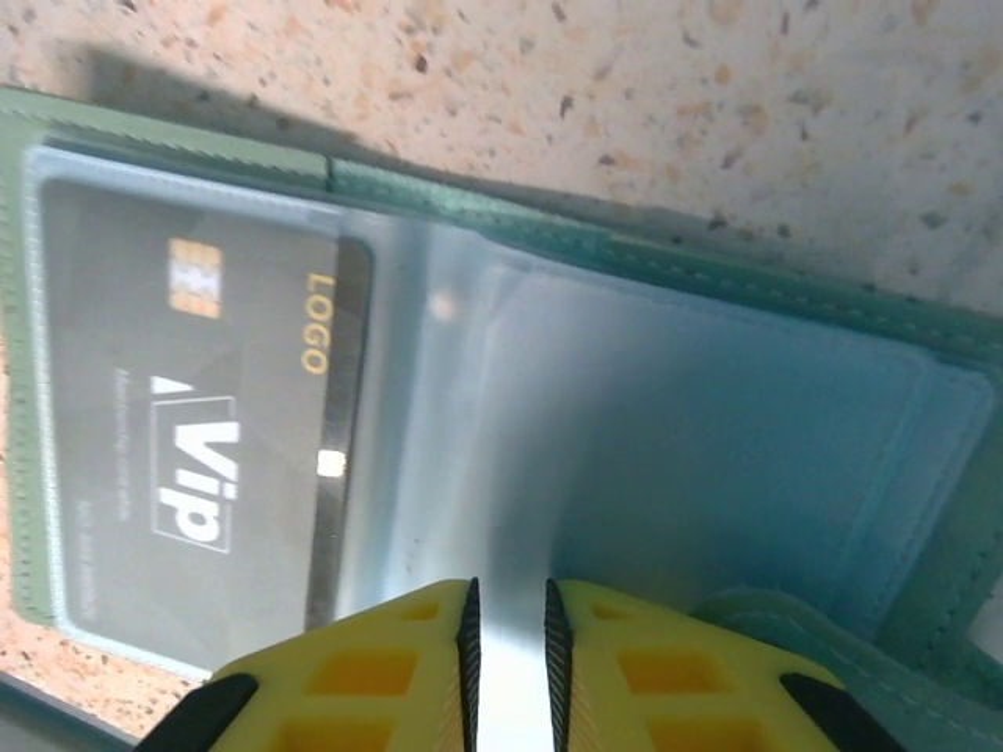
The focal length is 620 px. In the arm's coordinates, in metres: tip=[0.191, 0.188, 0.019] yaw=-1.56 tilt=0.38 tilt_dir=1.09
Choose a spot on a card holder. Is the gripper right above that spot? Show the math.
Card holder: pixel (706, 423)
Spot straight below the gripper: (527, 583)
Offset right in the image ~ 0.025 m
Offset up in the image ~ 0.030 m
Image right, in the arm's axes = (cos(yaw), sin(yaw)) = (cos(-1.56), sin(-1.56)) = (0.011, -1.000)
Image up, in the arm's axes = (-sin(yaw), cos(yaw)) = (1.000, 0.011)
Move = offset right * image right + offset up * image up = 0.025 * (0.011, -1.000) + 0.030 * (1.000, 0.011) = (0.030, -0.025) m
Goal = tip + move = (0.191, 0.188) + (0.030, -0.025) = (0.221, 0.163) m
Length of the move = sqrt(0.030**2 + (-0.025)**2) = 0.039 m
Lined up (within 0.02 m)? 0.039 >= 0.02, so no
